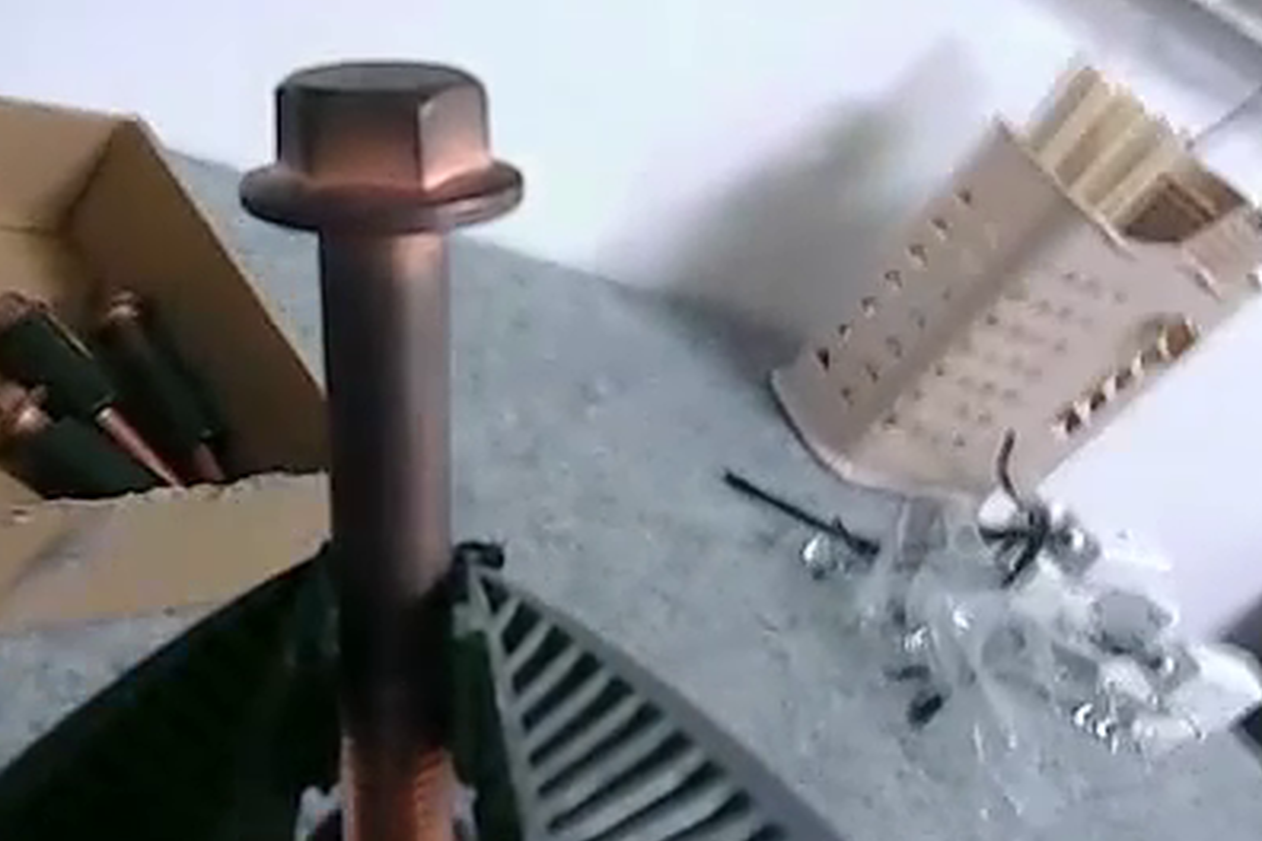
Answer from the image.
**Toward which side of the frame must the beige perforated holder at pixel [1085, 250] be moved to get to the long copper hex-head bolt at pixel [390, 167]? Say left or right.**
Left

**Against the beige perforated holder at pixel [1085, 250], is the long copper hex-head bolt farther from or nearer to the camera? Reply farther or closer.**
Closer

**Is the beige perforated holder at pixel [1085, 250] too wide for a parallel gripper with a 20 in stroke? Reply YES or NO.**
NO

